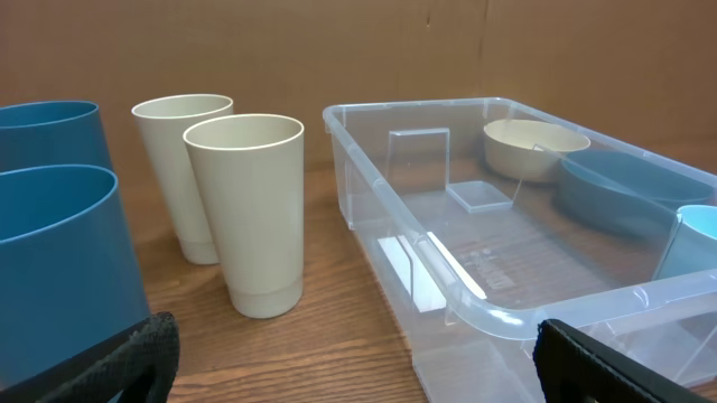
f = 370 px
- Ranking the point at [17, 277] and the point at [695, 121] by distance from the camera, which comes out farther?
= point at [695, 121]
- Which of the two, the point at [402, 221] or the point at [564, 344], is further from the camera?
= point at [402, 221]
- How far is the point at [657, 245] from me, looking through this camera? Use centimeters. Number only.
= 34.0
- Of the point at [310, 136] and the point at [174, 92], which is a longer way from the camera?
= point at [310, 136]
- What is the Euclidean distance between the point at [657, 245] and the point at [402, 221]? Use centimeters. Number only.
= 27.4
